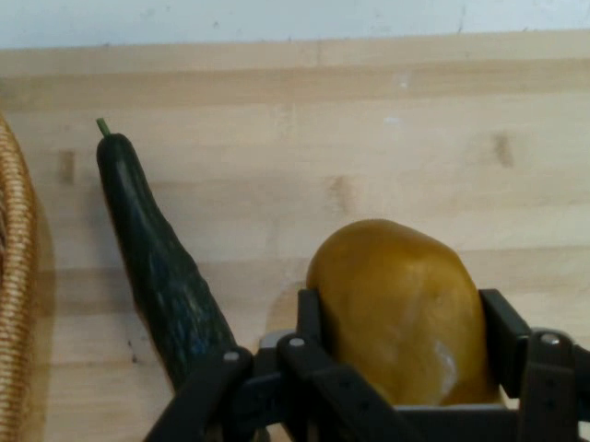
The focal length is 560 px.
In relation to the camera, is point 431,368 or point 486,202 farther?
point 486,202

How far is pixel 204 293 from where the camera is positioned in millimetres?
264

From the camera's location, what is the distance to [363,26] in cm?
36.0

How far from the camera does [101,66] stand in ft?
1.125

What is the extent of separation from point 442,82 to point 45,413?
28.5 centimetres

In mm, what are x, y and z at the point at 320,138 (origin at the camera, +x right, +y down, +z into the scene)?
(15, -48, 328)

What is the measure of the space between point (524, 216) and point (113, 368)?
232 millimetres

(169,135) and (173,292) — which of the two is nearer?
(173,292)

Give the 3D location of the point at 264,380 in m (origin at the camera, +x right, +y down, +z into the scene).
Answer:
(-0.007, 0.037, 0.129)

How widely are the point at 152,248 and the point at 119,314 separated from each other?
0.046 metres

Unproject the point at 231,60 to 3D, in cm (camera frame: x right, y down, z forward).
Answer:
(-4.0, -10.0, 34.8)

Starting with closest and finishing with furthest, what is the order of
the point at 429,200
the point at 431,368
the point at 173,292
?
the point at 431,368 → the point at 173,292 → the point at 429,200

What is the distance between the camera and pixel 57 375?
0.274m

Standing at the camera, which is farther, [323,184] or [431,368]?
[323,184]

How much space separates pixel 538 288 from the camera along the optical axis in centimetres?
29.7

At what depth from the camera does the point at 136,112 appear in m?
0.331

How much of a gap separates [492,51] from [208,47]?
17.9 cm

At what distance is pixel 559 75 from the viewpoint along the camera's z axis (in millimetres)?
349

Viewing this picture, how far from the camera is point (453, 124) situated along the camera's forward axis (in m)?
0.334

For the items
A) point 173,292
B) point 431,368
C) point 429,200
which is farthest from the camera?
point 429,200

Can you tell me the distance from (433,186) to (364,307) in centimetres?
17.6

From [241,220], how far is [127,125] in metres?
0.090

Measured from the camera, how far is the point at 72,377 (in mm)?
274
